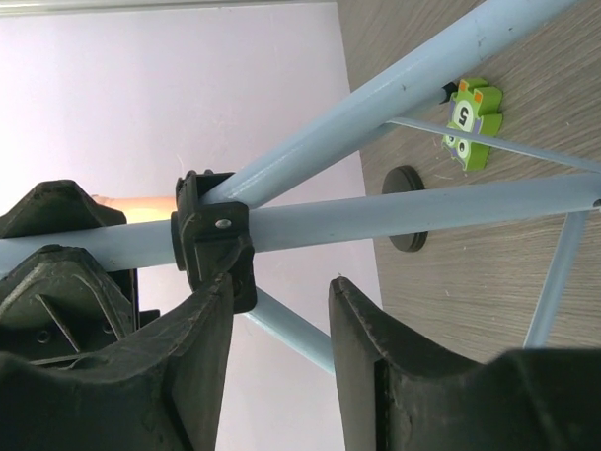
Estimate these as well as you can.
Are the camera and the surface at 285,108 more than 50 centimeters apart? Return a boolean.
True

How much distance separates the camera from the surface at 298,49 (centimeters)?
It's roughly 79.6 centimeters from the lens.

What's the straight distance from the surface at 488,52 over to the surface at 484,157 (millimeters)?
Estimated: 278 millimeters.

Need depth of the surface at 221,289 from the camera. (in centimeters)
The surface at 221,289 sits about 12.7 centimeters away.

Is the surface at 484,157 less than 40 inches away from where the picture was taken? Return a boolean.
True

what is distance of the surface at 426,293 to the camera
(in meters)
0.522 meters.

